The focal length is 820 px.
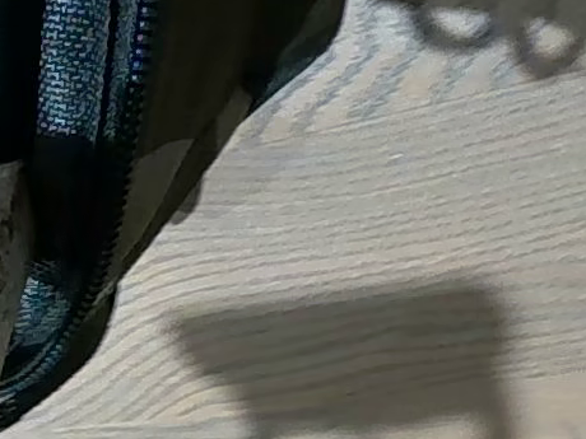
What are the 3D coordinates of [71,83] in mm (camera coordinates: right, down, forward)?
(-29, -18, 106)

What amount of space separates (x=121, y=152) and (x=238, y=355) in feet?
0.828

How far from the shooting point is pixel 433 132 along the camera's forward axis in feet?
0.882

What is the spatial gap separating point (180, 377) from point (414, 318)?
115 millimetres

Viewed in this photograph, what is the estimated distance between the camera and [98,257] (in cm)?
12.2

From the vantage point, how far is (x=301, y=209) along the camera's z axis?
0.299 metres

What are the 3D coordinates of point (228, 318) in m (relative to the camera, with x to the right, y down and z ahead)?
(-0.027, 0.042, 0.341)

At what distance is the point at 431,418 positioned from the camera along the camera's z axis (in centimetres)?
35.6

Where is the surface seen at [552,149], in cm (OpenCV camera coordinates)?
(8.2, -2.2, 26.5)

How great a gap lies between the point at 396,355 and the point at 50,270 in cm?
23.0

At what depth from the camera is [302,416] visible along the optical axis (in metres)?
0.371

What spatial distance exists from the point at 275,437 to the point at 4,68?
1.007 ft

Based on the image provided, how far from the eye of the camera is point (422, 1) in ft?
0.793

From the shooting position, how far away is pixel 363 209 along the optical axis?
0.963 ft

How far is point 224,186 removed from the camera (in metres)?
0.299

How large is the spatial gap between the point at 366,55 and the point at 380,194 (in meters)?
0.054

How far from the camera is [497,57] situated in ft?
0.816

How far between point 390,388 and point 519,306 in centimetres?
7.2
